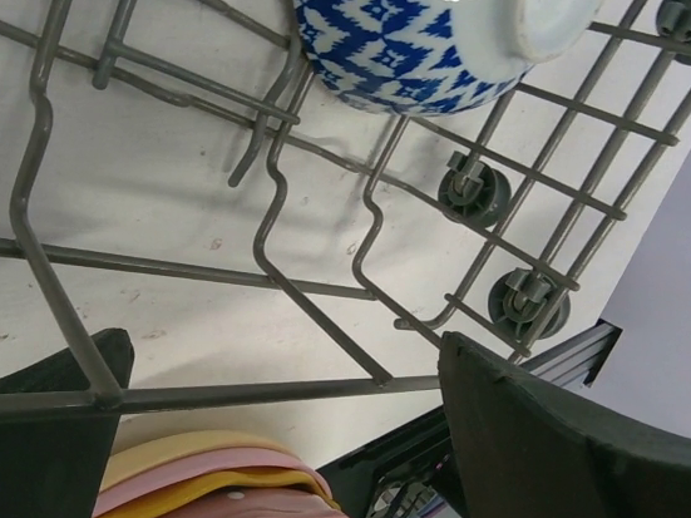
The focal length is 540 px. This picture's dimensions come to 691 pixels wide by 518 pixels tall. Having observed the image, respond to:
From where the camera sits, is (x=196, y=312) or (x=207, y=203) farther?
(x=196, y=312)

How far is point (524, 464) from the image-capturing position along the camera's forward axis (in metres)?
0.091

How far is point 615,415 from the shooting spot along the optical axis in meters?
0.091

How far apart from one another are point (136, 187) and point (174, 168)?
1.5 cm

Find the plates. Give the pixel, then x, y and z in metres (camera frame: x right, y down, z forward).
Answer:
[213,511], at (-0.052, 0.099, 0.205)

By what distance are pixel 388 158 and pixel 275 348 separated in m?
0.106

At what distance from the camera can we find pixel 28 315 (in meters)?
0.172

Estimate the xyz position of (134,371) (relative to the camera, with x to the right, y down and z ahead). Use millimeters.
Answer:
(-87, 46, 215)

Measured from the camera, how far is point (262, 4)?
6.88 inches

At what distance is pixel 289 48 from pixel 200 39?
34 millimetres

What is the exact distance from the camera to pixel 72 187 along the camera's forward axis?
6.38 inches

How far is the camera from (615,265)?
1.788 ft

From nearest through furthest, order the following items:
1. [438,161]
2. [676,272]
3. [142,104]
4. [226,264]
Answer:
[142,104]
[226,264]
[438,161]
[676,272]

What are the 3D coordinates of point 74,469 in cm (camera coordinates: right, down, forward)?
(-5.6, 4.4, 10.6)

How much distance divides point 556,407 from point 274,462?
0.576ft

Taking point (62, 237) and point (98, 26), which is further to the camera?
point (62, 237)

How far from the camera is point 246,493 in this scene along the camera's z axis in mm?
218

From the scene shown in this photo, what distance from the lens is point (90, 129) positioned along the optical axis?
0.517ft
